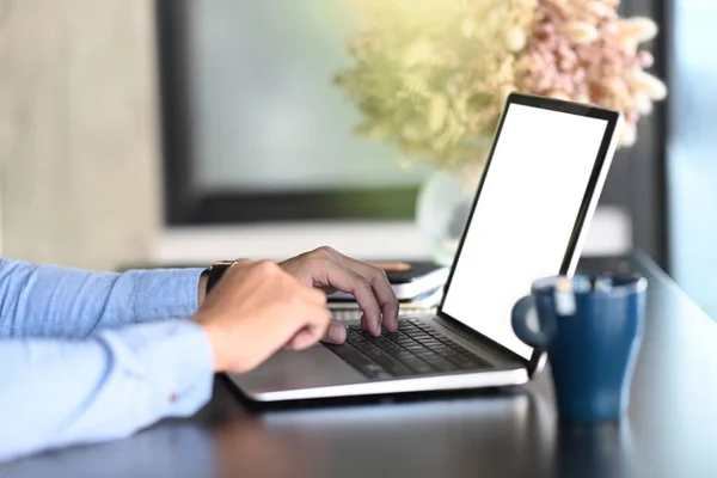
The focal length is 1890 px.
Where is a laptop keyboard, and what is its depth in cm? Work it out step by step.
Pixel: (405, 353)
Edge pixels: (326, 347), (489, 363)
Span in the image = √((489 - 326)² + (363 - 347)²) = 164 px
Physical span ≈ 13.7 cm
Distance = focal length × physical span / span in the image = 1890 × 13.7 / 164 = 157.9 cm
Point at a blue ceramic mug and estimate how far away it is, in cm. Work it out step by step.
Pixel: (587, 339)
Edge pixels: (575, 276), (601, 420)
Span in the image = √((601 - 575)² + (420 - 276)²) = 146 px
Physical span ≈ 10.7 cm
Distance = focal length × physical span / span in the image = 1890 × 10.7 / 146 = 138.5 cm
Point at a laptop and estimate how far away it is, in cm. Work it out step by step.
Pixel: (483, 269)
Edge pixels: (268, 402), (619, 115)
Span in the image = √((619 - 268)² + (402 - 115)²) = 453 px
Physical span ≈ 37.9 cm
Distance = focal length × physical span / span in the image = 1890 × 37.9 / 453 = 158.1 cm
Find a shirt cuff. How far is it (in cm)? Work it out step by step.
Pixel: (169, 363)
Edge pixels: (134, 325), (204, 403)
Span in the image = √((204 - 134)² + (403 - 325)²) = 105 px
Physical span ≈ 7.7 cm
Distance = focal length × physical span / span in the image = 1890 × 7.7 / 105 = 138.6 cm
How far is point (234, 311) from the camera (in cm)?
144.8
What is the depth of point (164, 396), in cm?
139.6
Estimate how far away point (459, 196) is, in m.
2.065
